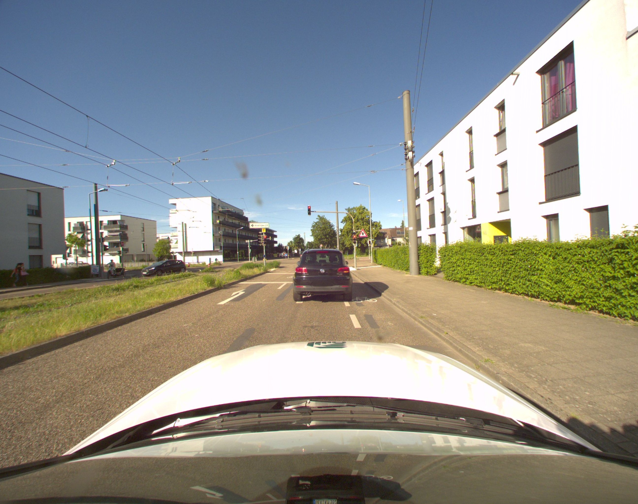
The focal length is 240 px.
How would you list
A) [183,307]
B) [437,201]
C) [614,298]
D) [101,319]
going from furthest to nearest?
[437,201]
[183,307]
[101,319]
[614,298]

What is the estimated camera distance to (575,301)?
5.43 metres

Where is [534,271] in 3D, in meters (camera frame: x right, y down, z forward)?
(5.31, 0.51, 6.00)

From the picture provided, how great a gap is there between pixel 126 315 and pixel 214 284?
15.2ft

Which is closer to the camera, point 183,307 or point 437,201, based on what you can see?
point 183,307

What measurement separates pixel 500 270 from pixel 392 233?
70.4 m

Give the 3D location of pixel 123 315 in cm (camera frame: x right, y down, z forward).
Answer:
(-471, 152, 563)

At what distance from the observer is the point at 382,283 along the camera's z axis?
10584 mm

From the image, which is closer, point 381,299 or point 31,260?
point 381,299

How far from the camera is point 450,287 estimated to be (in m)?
8.41

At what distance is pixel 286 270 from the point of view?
21266mm

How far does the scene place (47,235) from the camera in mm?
22636

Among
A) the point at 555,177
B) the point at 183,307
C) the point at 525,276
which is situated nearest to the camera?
the point at 525,276

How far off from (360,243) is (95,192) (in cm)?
4476

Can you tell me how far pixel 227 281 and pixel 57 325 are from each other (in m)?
7.13

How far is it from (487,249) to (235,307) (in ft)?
26.2

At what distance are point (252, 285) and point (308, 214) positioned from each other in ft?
37.6

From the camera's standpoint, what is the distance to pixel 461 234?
15.2 m

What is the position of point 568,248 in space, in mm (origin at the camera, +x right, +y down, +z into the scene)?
(5273, -41, 5130)

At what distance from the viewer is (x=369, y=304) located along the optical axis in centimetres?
688

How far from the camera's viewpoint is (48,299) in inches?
392

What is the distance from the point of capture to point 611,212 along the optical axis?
7.23m

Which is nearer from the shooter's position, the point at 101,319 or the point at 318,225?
the point at 101,319
